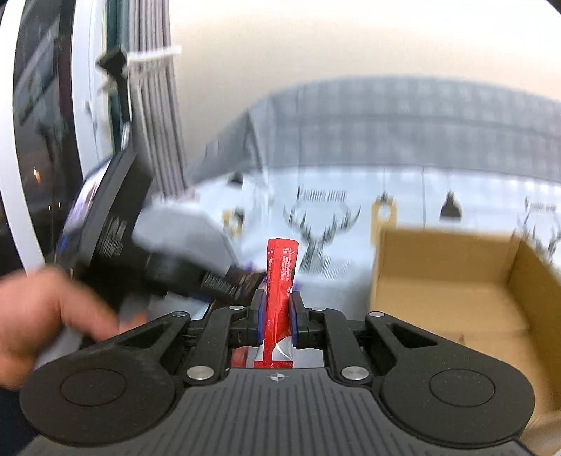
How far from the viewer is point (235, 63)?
32.64 inches

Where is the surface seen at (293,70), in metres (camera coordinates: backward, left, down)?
(-0.770, -0.052, -0.565)

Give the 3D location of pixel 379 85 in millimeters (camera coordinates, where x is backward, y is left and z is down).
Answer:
(-585, -271, -404)

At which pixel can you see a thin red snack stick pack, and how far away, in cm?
(281, 274), 13.3 cm

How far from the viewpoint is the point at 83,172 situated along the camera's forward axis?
89.3 cm

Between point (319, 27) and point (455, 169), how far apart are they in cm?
63.2

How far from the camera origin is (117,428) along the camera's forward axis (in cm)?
3.3

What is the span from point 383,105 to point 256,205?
1.431 feet

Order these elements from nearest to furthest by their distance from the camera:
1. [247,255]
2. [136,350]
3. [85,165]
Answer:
1. [136,350]
2. [247,255]
3. [85,165]

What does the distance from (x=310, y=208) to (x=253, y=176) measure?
187 millimetres

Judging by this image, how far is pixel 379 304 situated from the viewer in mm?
413

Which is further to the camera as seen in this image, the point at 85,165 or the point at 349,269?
the point at 85,165

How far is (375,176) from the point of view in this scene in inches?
24.52

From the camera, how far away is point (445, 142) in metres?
0.55

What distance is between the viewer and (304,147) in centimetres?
68.9

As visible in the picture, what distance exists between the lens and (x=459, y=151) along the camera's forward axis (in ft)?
1.76

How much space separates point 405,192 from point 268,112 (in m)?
0.44

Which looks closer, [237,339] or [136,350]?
[136,350]
